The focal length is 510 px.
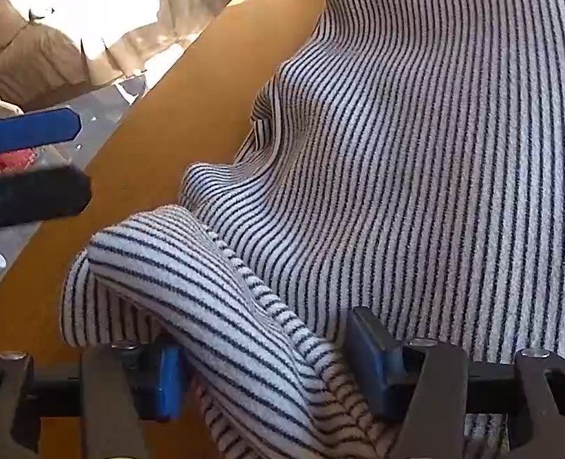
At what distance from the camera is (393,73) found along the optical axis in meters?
0.224

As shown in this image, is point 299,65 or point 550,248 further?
point 299,65

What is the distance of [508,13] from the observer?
0.199 m

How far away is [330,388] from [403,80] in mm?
145

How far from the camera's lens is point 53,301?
12.31 inches

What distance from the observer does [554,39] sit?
0.592 feet

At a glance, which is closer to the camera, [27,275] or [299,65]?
[299,65]

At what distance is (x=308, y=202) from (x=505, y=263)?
3.36 inches

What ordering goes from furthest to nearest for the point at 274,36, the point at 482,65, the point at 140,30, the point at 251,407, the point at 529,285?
1. the point at 140,30
2. the point at 274,36
3. the point at 482,65
4. the point at 529,285
5. the point at 251,407

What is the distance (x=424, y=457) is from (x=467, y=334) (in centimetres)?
8.7

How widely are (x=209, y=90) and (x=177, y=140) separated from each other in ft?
0.193

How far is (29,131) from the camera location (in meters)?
0.246

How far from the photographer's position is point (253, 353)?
125 millimetres

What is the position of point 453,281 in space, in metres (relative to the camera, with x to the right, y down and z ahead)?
(0.053, 0.016, 0.152)

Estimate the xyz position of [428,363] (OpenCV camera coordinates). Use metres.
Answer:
(0.027, 0.025, 0.092)

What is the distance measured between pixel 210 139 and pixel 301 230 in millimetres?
170

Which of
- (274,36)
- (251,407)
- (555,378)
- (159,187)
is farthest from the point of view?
(274,36)

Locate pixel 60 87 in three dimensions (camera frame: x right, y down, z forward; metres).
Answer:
(-0.823, -0.521, 1.727)

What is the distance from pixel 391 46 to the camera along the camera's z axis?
9.46 inches

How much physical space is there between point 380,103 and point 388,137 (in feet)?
0.075

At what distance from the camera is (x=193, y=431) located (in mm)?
199

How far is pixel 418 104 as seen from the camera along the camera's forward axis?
0.203 meters
